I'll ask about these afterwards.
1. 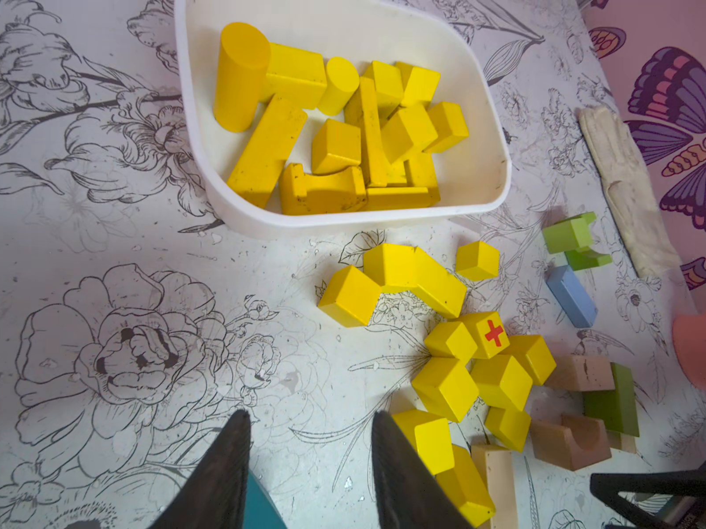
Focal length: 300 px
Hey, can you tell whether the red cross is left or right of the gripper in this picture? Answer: Right
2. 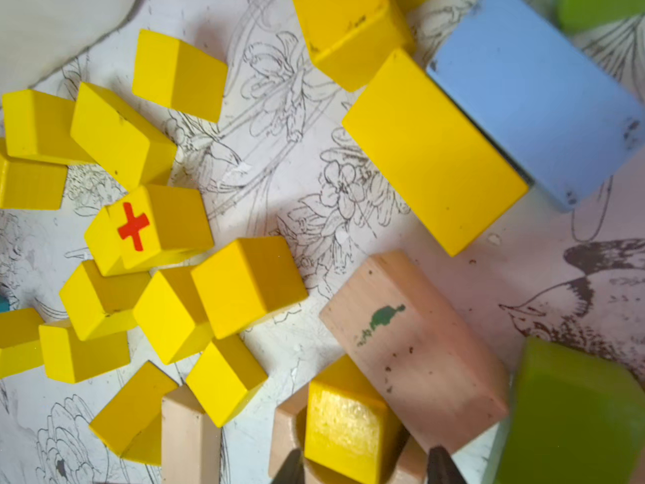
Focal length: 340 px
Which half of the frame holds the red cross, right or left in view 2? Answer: Left
